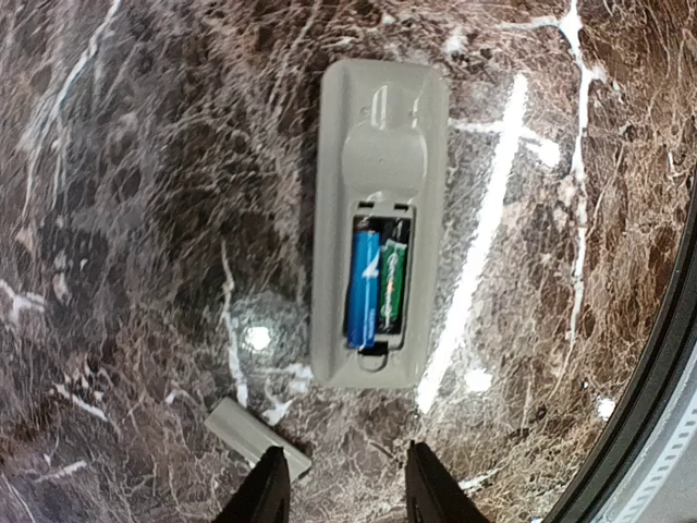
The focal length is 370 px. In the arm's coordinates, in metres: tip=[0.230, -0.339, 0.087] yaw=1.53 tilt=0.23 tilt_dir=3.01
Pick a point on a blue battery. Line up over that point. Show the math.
Blue battery: at (362, 320)
Going straight down, the gripper lands at: (344, 373)
Gap right in the picture ≈ 0.007 m
Gap up in the picture ≈ 0.024 m
Picture right, in the arm's axes = (cos(yaw), sin(yaw)) = (cos(1.53), sin(1.53)) = (0.041, 0.999)
Picture up, in the arm's axes = (-sin(yaw), cos(yaw)) = (-0.999, 0.041)
Move = gap right * picture right + gap up * picture up = 0.007 * (0.041, 0.999) + 0.024 * (-0.999, 0.041) = (-0.024, 0.008) m
Goal = tip + move = (0.230, -0.339) + (-0.024, 0.008) = (0.206, -0.331) m
Length of the move = sqrt((-0.024)^2 + 0.008^2) = 0.025 m
Lined up before the move (within 0.02 m)? 0.025 >= 0.02, so no
